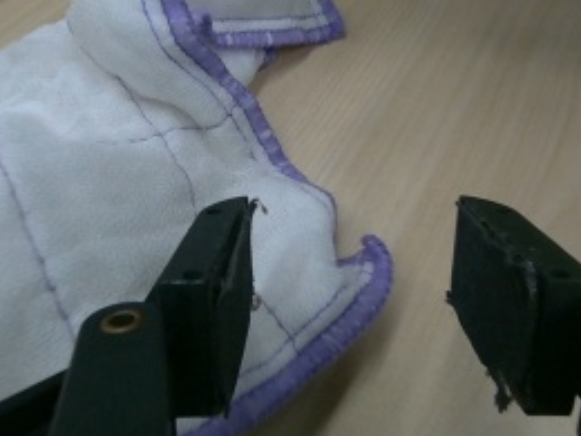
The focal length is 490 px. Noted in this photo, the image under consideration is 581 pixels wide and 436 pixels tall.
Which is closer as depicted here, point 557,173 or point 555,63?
point 557,173

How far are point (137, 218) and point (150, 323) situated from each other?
6.5 cm

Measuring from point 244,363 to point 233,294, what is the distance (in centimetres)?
4.2

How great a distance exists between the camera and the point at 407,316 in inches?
5.47

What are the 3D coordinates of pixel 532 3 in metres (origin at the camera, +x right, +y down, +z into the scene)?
(0.113, -0.100, 0.215)

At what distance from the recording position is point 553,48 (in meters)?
0.199

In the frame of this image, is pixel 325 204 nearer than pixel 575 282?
No

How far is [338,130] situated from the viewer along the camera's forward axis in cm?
17.3

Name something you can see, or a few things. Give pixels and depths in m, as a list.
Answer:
- cloth (45, 186): 0.129 m

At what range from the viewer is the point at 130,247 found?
0.395 feet

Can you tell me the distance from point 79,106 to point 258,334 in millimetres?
92

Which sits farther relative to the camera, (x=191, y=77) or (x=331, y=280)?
(x=191, y=77)

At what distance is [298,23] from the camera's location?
19.0 centimetres

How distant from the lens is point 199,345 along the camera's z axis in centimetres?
6.8

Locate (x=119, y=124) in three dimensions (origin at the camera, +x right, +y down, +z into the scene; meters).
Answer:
(-0.051, -0.028, 0.146)

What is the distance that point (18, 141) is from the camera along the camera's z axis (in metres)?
0.135

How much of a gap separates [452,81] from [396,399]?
123 millimetres

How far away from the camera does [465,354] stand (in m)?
0.133
